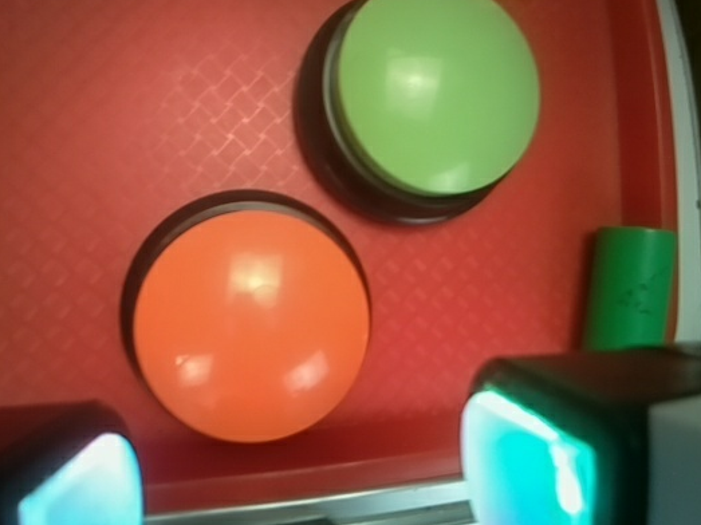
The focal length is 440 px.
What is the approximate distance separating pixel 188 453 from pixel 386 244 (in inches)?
4.28

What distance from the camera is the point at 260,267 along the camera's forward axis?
13.1 centimetres

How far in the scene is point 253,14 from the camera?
0.161 meters

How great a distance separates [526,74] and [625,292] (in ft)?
0.315

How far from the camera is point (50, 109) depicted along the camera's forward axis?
140 mm

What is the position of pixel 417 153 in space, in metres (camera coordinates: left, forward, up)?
(-0.022, 0.145, 0.035)

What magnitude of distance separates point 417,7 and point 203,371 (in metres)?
0.133

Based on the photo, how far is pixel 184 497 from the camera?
0.474 feet

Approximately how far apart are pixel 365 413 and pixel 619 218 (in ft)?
0.477

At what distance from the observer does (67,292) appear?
14.3 cm

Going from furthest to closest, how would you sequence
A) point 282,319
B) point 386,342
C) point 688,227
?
point 688,227, point 386,342, point 282,319

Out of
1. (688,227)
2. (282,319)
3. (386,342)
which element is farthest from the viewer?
(688,227)

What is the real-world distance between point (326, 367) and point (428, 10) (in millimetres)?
120

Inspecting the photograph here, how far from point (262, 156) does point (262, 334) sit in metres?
0.070

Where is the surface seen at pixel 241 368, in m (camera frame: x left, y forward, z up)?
(0.032, 0.130, -0.032)

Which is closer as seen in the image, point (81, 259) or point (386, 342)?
point (81, 259)

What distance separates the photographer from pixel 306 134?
0.160 m

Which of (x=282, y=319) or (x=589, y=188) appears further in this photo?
(x=589, y=188)

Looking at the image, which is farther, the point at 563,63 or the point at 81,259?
the point at 563,63

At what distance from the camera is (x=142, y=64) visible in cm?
14.9

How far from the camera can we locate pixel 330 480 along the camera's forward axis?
0.518 feet

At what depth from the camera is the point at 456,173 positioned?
0.148 m

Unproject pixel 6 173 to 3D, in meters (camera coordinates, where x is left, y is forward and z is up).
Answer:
(0.117, 0.136, 0.031)
